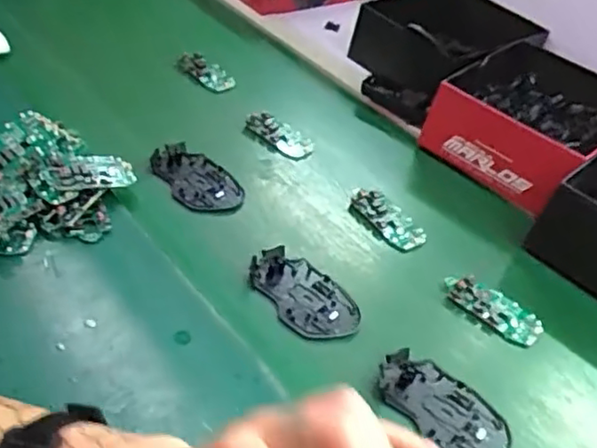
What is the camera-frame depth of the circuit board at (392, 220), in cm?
69.9
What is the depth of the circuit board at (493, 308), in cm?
62.1
